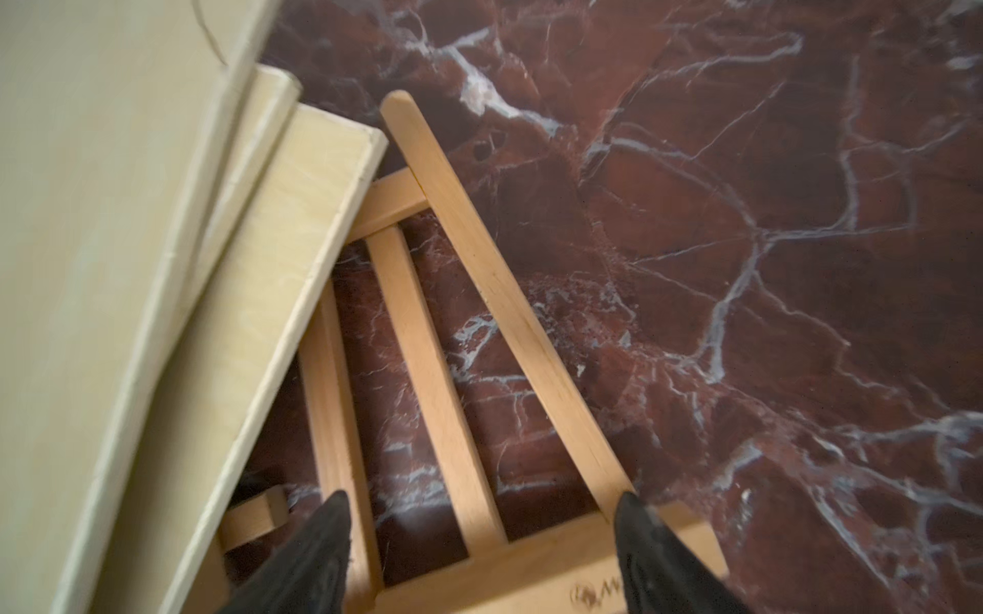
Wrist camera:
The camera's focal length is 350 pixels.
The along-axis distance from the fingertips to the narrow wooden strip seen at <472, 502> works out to 5.0 cm.
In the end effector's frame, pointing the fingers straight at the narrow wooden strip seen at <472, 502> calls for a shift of 0.5 cm left and 6.8 cm down.
